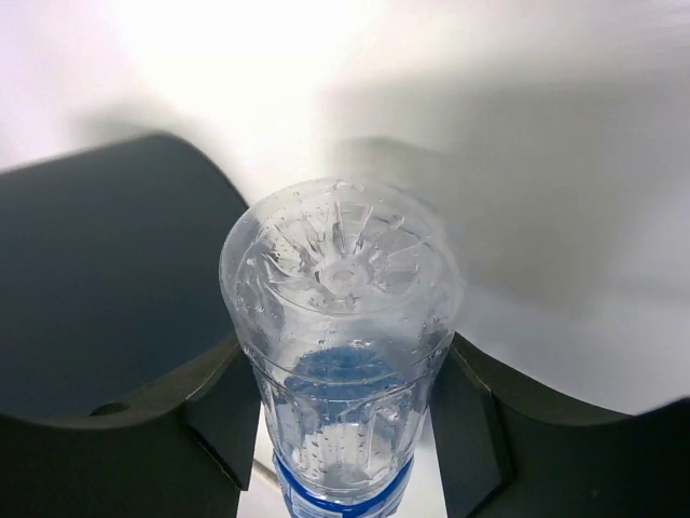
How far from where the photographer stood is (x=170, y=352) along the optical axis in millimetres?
186

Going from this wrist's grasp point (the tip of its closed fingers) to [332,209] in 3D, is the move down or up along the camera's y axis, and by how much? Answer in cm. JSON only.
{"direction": "up", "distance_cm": 4.0}

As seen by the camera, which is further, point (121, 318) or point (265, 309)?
point (121, 318)

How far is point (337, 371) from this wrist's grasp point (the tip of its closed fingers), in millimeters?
37

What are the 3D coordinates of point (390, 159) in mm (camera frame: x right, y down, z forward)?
(13, -37, 150)

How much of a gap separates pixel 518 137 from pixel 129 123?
9.68 inches

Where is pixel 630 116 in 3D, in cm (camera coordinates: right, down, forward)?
(6.5, -3.5, 9.9)

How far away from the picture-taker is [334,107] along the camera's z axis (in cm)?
15.5

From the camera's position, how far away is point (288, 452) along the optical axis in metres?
0.135

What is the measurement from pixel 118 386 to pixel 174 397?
4.36 inches

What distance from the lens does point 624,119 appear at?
3.93 inches

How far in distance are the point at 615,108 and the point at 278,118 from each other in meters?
0.123

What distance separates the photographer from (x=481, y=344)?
16.8 cm

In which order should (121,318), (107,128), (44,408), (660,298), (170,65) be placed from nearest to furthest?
(660,298) → (44,408) → (121,318) → (170,65) → (107,128)

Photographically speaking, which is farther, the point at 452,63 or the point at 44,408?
the point at 44,408

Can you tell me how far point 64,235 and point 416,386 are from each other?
0.150 meters

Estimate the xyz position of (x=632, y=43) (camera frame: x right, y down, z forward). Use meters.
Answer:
(0.061, -0.048, 0.092)

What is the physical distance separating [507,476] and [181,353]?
0.520 feet

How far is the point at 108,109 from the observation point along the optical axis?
0.278 metres

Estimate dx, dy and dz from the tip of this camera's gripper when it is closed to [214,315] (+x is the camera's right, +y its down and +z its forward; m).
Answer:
(-0.063, 0.003, 0.053)

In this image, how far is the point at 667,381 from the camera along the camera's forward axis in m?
0.126

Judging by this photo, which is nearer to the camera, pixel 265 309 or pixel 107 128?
pixel 265 309

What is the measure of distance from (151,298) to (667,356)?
0.615 ft

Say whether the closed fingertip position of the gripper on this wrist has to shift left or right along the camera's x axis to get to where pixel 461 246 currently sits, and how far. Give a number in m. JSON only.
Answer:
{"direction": "right", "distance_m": 0.041}

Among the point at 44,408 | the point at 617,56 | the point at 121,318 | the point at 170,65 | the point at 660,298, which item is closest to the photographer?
the point at 617,56

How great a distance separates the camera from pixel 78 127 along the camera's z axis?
331mm

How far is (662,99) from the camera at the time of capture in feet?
0.307
